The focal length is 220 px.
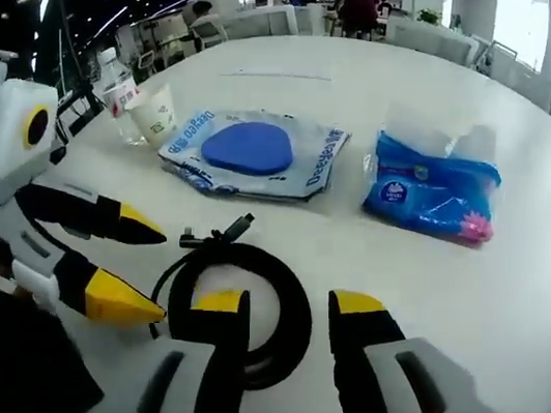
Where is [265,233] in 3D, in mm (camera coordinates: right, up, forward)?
(-9, -23, 190)

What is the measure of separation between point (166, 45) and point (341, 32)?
361.0cm

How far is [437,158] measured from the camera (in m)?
0.150

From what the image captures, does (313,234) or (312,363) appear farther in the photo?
(313,234)

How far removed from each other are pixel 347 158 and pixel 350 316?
0.603ft

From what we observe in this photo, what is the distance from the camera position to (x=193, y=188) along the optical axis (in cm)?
23.6

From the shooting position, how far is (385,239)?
0.168 meters

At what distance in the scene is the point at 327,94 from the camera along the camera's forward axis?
34.0 cm

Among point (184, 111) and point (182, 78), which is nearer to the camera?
point (184, 111)

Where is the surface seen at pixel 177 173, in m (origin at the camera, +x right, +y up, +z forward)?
(-0.125, 0.041, 0.258)

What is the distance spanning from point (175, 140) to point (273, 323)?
0.837ft

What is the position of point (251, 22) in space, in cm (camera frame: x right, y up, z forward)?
(-14.1, 96.2, 84.4)

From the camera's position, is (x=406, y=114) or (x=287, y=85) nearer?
(x=406, y=114)

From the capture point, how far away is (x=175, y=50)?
133.22 inches

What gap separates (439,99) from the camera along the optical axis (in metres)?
0.315

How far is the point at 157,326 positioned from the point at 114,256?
0.102 m

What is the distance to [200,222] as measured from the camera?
20.6cm

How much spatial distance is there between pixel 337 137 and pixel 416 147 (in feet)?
0.327

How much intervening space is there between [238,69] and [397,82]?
0.404 metres

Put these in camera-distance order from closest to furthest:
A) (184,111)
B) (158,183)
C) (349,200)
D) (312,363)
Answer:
(312,363) < (349,200) < (158,183) < (184,111)

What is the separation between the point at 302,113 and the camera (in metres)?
0.307

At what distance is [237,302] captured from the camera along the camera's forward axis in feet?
0.307

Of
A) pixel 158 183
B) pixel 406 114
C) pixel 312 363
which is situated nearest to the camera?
pixel 312 363
